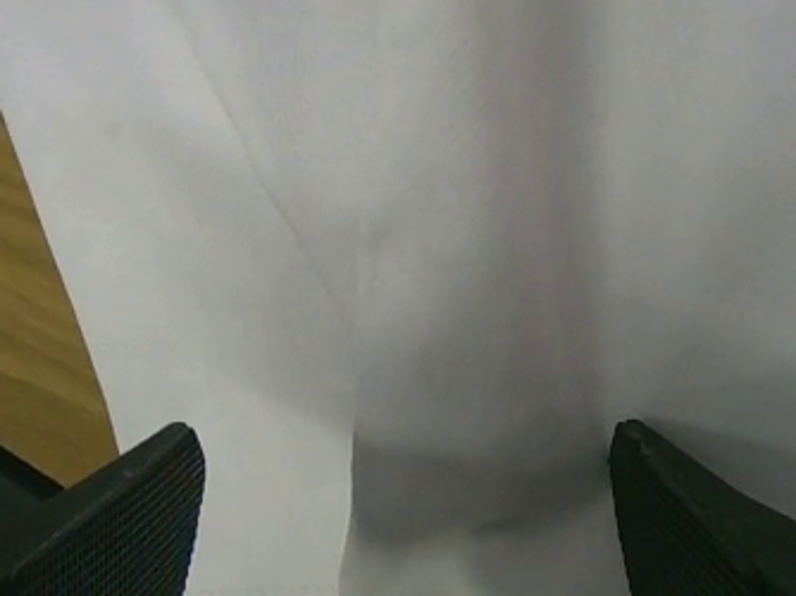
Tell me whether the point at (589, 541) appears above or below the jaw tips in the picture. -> In the picture, the point at (589, 541) is below the jaw tips.
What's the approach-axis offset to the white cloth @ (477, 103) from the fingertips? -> Approximately 35 millimeters.
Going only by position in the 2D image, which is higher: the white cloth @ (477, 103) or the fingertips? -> In the 2D image, the white cloth @ (477, 103) appears higher than the fingertips.
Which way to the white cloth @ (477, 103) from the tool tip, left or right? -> Right, no doubt.
